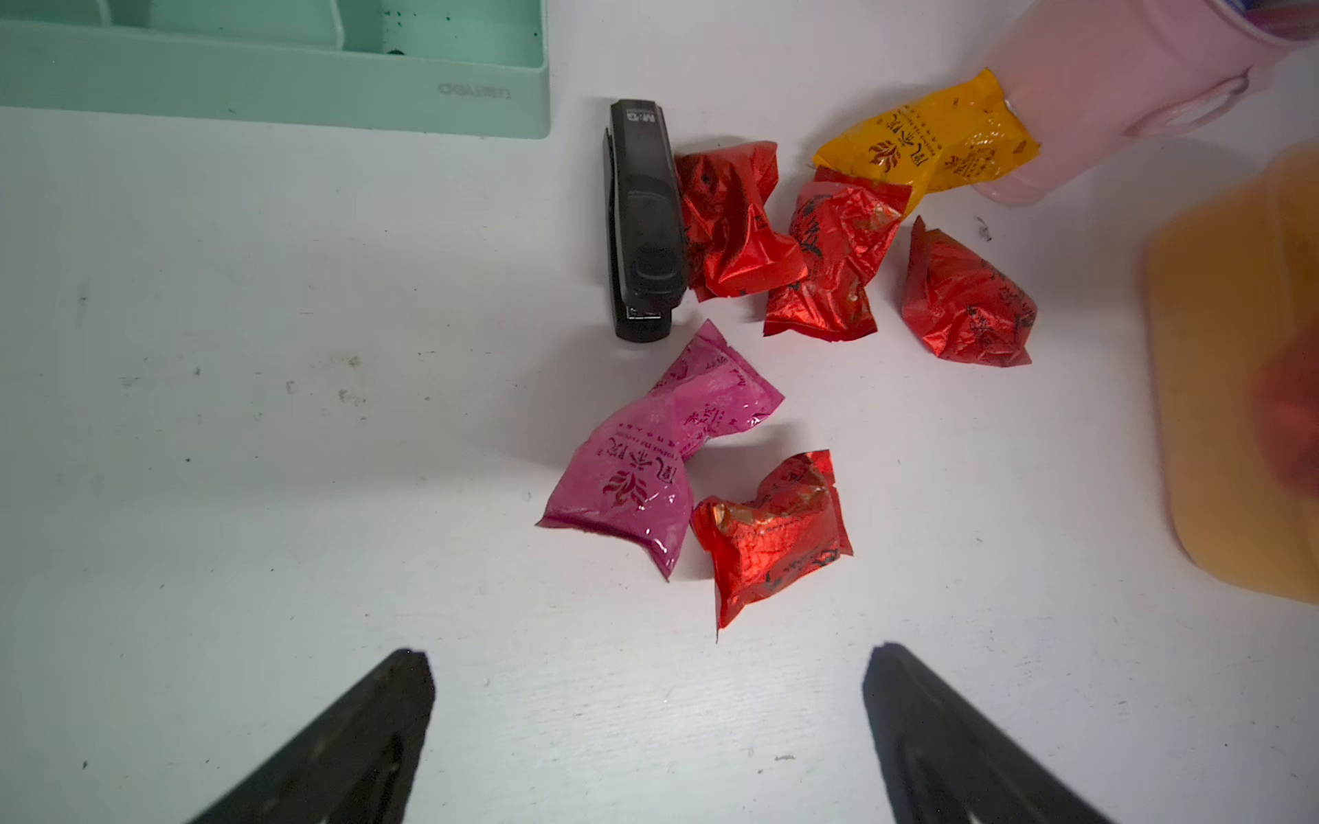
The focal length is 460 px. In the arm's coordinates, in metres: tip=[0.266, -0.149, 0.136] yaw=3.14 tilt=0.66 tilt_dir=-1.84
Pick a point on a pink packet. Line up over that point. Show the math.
Pink packet: pixel (620, 493)
Spot straight below the gripper: (602, 565)
Gap right in the image: about 0.001 m
Gap up in the image: about 0.032 m
Image right, in the arm's axes = (cos(yaw), sin(yaw)) = (cos(3.14), sin(3.14)) = (-1.000, 0.002)
Image up, in the arm's axes = (-sin(yaw), cos(yaw)) = (-0.002, -1.000)
Move = gap right * image right + gap up * image up = 0.001 * (-1.000, 0.002) + 0.032 * (-0.002, -1.000) = (-0.001, -0.032) m
Target = tip + move = (0.266, -0.149) + (-0.001, -0.032) = (0.265, -0.181) m
Length of the move = sqrt((-0.001)^2 + (-0.032)^2) = 0.032 m
Lined up already (within 0.02 m)? 0.032 >= 0.02, so no
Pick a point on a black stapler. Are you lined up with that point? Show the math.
Black stapler: pixel (648, 261)
Spot straight below the gripper: (602, 565)
Gap right in the image: about 0.015 m
Gap up in the image: about 0.124 m
Image right, in the arm's axes = (cos(yaw), sin(yaw)) = (cos(3.14), sin(3.14)) = (-1.000, 0.002)
Image up, in the arm's axes = (-sin(yaw), cos(yaw)) = (-0.002, -1.000)
Move = gap right * image right + gap up * image up = 0.015 * (-1.000, 0.002) + 0.124 * (-0.002, -1.000) = (-0.015, -0.124) m
Target = tip + move = (0.266, -0.149) + (-0.015, -0.124) = (0.251, -0.273) m
Length of the move = sqrt((-0.015)^2 + (-0.124)^2) = 0.125 m
Lined up (within 0.02 m)? 0.125 >= 0.02, so no
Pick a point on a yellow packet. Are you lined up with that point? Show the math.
Yellow packet: pixel (950, 141)
Spot straight below the gripper: (602, 565)
Gap right in the image: about 0.170 m
Gap up in the image: about 0.195 m
Image right, in the arm's axes = (cos(yaw), sin(yaw)) = (cos(3.14), sin(3.14)) = (-1.000, 0.002)
Image up, in the arm's axes = (-sin(yaw), cos(yaw)) = (-0.002, -1.000)
Move = gap right * image right + gap up * image up = 0.170 * (-1.000, 0.002) + 0.195 * (-0.002, -1.000) = (-0.170, -0.195) m
Target = tip + move = (0.266, -0.149) + (-0.170, -0.195) = (0.096, -0.344) m
Length of the move = sqrt((-0.170)^2 + (-0.195)^2) = 0.259 m
Lined up (within 0.02 m)? 0.259 >= 0.02, so no
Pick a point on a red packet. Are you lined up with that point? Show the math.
Red packet: pixel (968, 310)
Spot straight below the gripper: (602, 565)
Gap right in the image: about 0.186 m
Gap up in the image: about 0.117 m
Image right, in the arm's axes = (cos(yaw), sin(yaw)) = (cos(3.14), sin(3.14)) = (-1.000, 0.002)
Image up, in the arm's axes = (-sin(yaw), cos(yaw)) = (-0.002, -1.000)
Move = gap right * image right + gap up * image up = 0.186 * (-1.000, 0.002) + 0.117 * (-0.002, -1.000) = (-0.186, -0.117) m
Target = tip + move = (0.266, -0.149) + (-0.186, -0.117) = (0.080, -0.266) m
Length of the move = sqrt((-0.186)^2 + (-0.117)^2) = 0.220 m
Lined up (within 0.02 m)? 0.220 >= 0.02, so no
